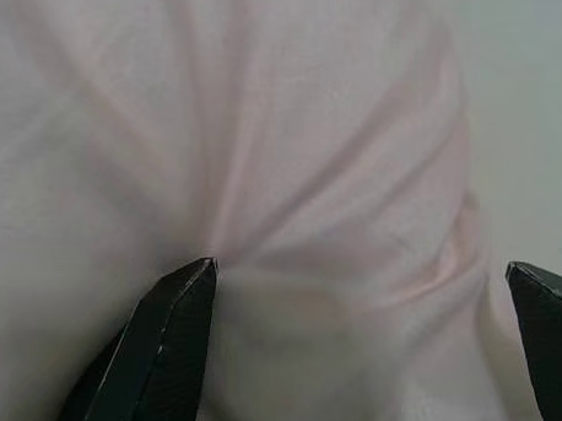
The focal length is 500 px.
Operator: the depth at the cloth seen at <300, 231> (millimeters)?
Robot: 106 mm.
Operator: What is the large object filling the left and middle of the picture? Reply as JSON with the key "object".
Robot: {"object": "pale pinkish-white cloth"}
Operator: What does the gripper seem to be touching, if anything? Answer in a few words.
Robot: Pale, wrinkled fabric
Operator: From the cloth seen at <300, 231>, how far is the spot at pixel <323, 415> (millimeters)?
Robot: 38 mm.
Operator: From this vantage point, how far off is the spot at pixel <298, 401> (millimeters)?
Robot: 98 mm.
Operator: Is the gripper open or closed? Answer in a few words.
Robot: Open, fingers apart
